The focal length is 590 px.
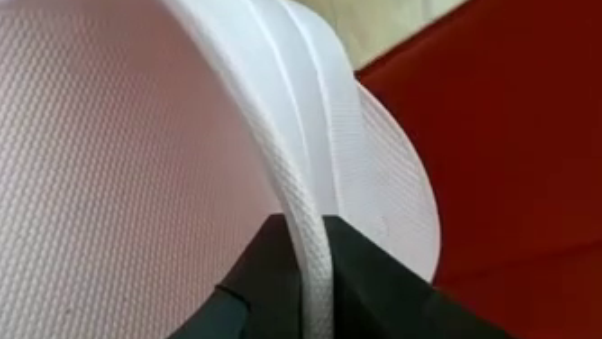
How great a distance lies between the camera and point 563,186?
0.196 metres

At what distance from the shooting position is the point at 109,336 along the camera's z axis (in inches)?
5.19

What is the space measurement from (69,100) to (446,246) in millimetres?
149

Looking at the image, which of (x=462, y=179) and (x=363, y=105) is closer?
(x=363, y=105)

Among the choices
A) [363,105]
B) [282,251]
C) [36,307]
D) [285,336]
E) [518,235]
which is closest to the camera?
[285,336]

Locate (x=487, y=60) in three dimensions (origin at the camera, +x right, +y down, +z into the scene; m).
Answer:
(0.072, -0.043, 0.233)

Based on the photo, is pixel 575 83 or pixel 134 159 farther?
pixel 575 83

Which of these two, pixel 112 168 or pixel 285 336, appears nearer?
pixel 285 336

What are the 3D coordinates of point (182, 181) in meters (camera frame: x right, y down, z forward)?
(-0.029, 0.003, 0.141)

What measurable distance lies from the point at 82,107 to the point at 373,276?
0.282 feet

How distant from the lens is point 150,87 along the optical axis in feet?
0.446

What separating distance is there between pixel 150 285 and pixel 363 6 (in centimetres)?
33.2

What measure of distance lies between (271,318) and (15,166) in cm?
8.7

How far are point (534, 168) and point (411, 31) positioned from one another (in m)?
0.271

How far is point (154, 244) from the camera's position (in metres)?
0.139

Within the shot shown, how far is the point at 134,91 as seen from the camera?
13.6 cm

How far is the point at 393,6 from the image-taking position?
45.2 centimetres

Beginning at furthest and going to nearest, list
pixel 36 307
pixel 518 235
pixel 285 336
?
pixel 518 235 > pixel 36 307 > pixel 285 336

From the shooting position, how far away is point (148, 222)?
139 mm

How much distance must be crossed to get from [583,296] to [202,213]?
0.117 m

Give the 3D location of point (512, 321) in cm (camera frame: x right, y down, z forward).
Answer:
(6.7, 4.9, 19.7)

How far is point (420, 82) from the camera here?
0.844ft

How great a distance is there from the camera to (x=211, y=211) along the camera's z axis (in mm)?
141
